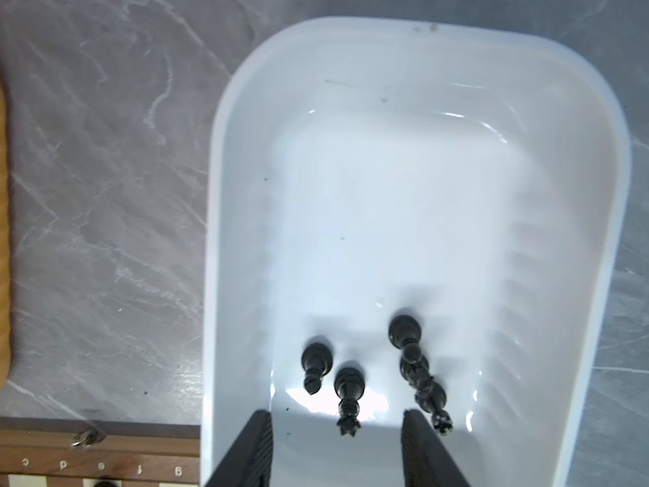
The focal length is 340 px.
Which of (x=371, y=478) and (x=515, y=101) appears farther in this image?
(x=371, y=478)

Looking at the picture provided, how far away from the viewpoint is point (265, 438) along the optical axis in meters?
0.089

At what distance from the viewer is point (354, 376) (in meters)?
0.209

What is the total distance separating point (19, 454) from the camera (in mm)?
229

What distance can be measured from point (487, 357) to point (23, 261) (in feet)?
0.975

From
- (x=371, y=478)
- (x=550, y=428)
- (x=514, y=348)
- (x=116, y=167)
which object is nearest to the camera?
(x=550, y=428)

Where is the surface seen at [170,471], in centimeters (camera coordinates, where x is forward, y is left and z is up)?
(22.2, 9.8, -13.6)

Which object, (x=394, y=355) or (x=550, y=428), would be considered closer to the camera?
(x=550, y=428)

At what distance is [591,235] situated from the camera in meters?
0.135

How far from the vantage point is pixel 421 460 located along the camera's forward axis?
2.92 inches

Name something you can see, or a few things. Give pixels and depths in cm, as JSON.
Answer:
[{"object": "glossy white plastic tub", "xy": [595, 116], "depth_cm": 12.4}]

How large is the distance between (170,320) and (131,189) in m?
0.080

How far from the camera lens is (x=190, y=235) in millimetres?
211

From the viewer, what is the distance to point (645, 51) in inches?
6.78

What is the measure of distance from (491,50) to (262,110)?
0.324ft

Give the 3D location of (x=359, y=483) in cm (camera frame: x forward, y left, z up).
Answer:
(23.1, -2.4, -15.2)

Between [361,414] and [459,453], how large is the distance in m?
0.069

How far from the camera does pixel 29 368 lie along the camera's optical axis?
0.235 m
